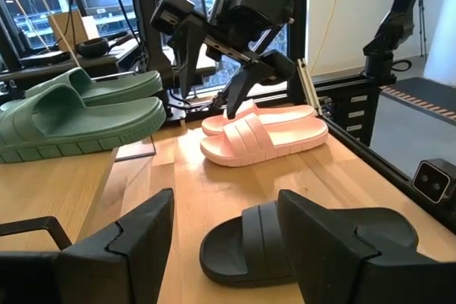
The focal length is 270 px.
Because of the green slide at pixel [51, 127], which side of the frame is the safe lane, left or right?
Answer: right
Scanning the image left to right, which of the pale pink slide at pixel [252, 143] or the green slide at pixel [51, 127] would the arm reach last?
Answer: the pale pink slide
Is the sign of range_to(the green slide at pixel [51, 127]) minus range_to(the pale pink slide at pixel [252, 143]) negative or positive?
Answer: negative
